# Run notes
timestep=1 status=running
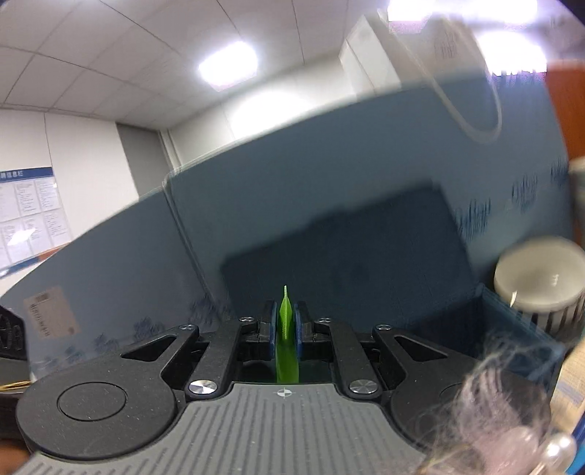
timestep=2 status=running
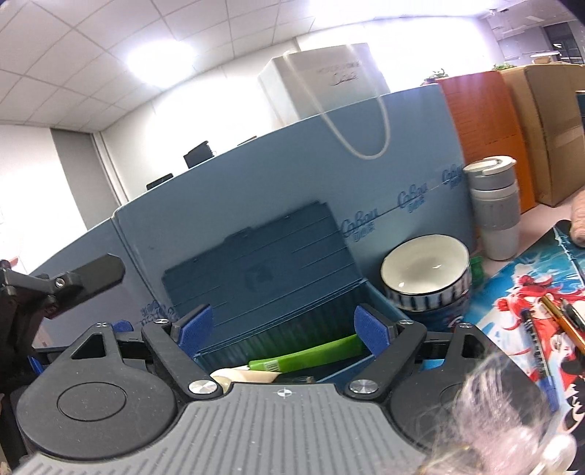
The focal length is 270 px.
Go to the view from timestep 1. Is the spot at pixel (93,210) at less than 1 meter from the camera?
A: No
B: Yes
A
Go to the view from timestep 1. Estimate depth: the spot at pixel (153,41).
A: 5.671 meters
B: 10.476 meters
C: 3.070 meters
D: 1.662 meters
D
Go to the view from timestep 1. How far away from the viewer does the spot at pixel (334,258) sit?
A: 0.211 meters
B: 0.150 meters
A
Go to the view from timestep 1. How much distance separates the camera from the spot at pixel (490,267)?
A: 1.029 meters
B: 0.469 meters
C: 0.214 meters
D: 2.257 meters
C
